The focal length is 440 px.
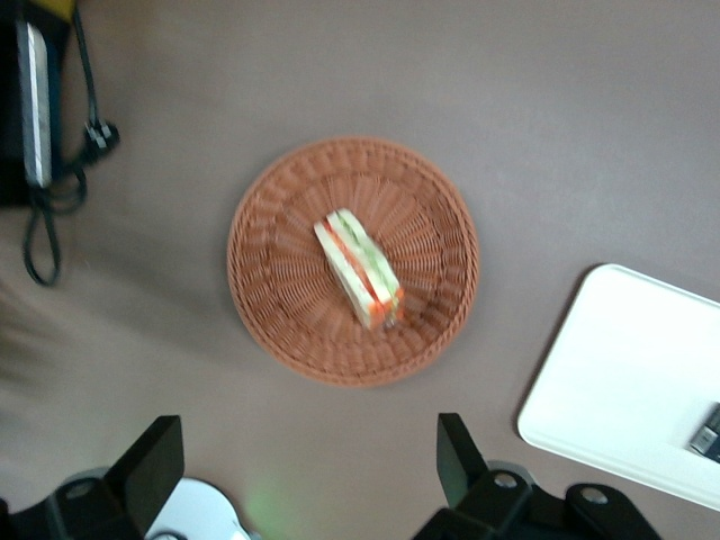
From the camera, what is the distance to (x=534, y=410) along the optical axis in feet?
1.937

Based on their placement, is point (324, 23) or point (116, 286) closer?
point (324, 23)

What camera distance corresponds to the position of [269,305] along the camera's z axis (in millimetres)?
549

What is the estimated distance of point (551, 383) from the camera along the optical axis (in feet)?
1.911

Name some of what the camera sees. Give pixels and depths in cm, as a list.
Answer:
- sandwich (360, 269): 45.6 cm
- round reddish-brown basket (276, 293): 55.7 cm
- cream tray (624, 394): 58.2 cm

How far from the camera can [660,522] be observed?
617 mm

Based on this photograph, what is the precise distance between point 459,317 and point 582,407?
23.5 cm

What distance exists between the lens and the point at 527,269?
0.558 m

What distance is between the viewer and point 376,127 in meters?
0.532

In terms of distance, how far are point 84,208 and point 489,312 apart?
1.785 feet

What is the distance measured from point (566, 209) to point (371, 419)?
1.232 feet

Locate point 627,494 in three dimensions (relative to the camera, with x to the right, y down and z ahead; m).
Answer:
(0.372, 0.308, 0.611)

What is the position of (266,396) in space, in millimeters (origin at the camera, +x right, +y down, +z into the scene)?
(-134, 167, 602)

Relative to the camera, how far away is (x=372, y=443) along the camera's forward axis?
611 millimetres

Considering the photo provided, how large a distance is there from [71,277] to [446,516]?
64.2 cm

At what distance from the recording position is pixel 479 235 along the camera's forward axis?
0.552 meters

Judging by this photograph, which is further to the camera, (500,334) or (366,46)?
(500,334)
